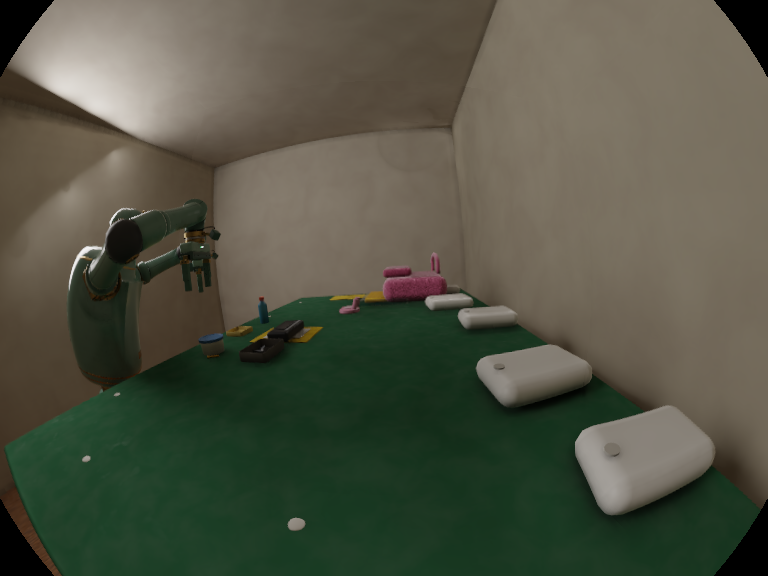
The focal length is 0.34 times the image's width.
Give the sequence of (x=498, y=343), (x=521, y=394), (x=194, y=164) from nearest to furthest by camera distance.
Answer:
(x=521, y=394), (x=498, y=343), (x=194, y=164)

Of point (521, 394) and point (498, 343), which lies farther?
point (498, 343)

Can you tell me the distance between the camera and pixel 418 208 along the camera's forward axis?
2562mm

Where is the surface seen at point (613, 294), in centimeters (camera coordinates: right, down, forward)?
(68.4, 1.9, 57.7)

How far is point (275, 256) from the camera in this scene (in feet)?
8.959

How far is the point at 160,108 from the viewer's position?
116.4 cm

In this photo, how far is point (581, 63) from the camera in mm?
442

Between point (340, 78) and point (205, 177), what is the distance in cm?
211.8

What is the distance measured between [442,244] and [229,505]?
2612 mm

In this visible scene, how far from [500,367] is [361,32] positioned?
1766 mm

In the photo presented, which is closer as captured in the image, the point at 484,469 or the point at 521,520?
the point at 521,520

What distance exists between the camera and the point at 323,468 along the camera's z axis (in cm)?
27.1

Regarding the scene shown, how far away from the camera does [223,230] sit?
274.0cm

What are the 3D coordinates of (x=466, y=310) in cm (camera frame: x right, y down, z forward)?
(27.4, 7.5, 84.4)

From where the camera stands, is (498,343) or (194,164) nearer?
(498,343)

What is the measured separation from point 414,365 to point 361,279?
7.054 feet

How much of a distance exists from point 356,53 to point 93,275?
179.1 centimetres

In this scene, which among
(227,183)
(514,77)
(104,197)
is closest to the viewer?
(514,77)

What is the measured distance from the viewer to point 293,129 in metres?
2.186

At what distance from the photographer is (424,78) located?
1541mm

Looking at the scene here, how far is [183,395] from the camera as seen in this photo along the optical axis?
16.75 inches

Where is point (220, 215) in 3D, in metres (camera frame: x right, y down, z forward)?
(-2.001, -0.887, 2.720)

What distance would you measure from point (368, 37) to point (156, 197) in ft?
7.554
